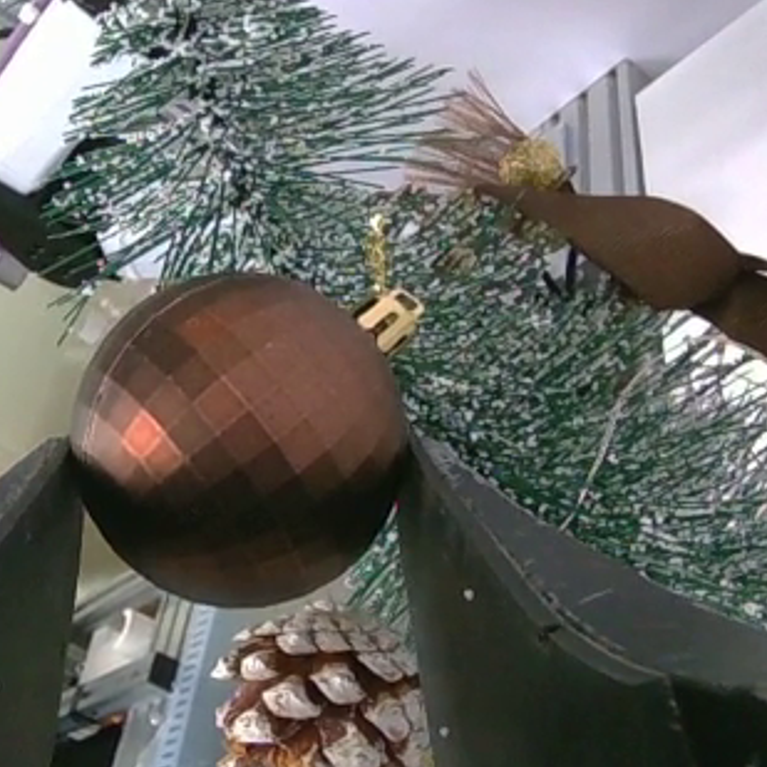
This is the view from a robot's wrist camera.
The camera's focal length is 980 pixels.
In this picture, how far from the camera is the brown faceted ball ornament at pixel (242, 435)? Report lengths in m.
~0.127 m
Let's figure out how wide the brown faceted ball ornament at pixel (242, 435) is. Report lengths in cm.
~4.7 cm
